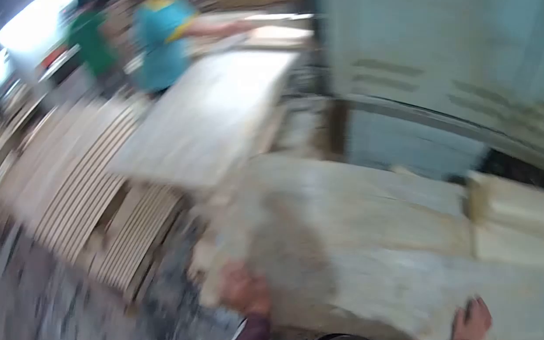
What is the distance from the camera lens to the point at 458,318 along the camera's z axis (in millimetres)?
447

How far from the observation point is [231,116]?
96.3cm

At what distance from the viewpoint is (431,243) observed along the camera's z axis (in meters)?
0.588

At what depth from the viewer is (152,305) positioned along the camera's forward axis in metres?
1.402

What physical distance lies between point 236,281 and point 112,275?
3.718 ft

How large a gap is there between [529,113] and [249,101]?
3.047ft

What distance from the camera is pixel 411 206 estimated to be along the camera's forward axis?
2.194 ft

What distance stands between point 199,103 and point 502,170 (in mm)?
1184

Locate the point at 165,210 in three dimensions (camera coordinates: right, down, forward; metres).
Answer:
(-0.623, 0.220, 1.470)

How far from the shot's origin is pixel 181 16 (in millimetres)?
1389

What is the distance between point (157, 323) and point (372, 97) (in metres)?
1.620

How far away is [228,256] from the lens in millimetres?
641

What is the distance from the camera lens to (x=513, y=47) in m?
0.387

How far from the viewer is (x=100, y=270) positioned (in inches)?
46.89

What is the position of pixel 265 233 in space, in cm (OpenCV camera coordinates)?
(-1.8, 16.5, 68.7)

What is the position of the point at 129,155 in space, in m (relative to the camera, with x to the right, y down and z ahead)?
(-0.660, -0.084, 1.128)
